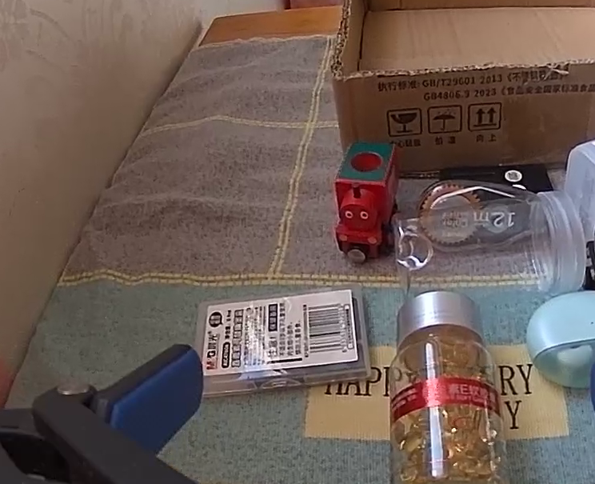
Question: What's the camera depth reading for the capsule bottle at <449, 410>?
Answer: About 21.9 centimeters.

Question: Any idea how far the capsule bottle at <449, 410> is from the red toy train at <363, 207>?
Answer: About 12.5 centimeters.

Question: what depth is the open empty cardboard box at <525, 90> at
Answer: About 32.6 centimeters.

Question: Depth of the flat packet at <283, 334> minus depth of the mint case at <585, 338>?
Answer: About 5.2 centimeters.

